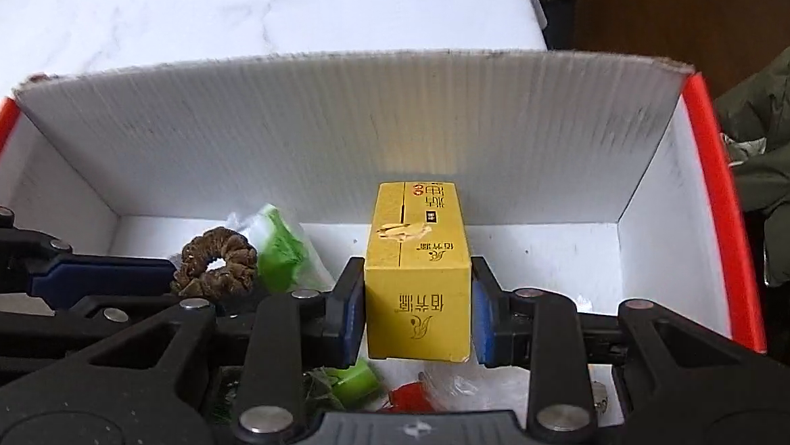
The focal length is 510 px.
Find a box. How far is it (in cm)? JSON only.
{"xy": [419, 276], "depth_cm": 12.4}
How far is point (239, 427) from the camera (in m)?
0.054
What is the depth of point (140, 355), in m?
0.074
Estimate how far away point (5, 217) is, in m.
0.127
